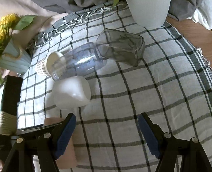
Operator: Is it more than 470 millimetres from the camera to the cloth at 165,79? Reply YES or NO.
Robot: NO
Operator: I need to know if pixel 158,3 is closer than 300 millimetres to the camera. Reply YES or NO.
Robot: YES
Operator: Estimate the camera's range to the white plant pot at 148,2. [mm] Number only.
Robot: 172
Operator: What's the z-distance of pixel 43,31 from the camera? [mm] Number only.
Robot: 375
